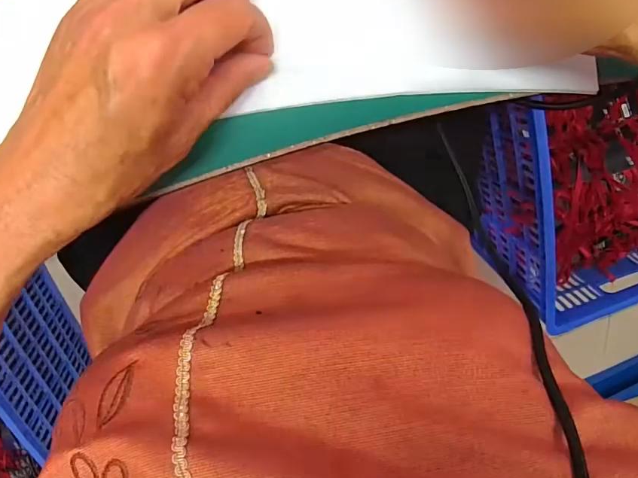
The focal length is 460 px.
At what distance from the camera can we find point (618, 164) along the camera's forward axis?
0.704 m

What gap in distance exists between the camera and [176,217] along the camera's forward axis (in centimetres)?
31.1

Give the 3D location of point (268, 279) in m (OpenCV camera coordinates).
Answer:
(-0.023, 0.018, 0.210)

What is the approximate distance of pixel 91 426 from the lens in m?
0.153

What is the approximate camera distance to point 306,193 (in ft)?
0.972

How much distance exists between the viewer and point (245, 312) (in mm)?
197

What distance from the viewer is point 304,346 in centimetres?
17.1

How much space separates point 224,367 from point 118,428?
48 millimetres

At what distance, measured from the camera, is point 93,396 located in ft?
0.549

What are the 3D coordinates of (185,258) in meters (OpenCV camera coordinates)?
(-0.076, 0.011, 0.259)

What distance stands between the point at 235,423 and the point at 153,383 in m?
0.038

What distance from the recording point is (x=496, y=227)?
894 mm

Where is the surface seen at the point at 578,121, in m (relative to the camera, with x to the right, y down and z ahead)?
(0.463, -0.223, 0.718)

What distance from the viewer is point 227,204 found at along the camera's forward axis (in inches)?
11.92
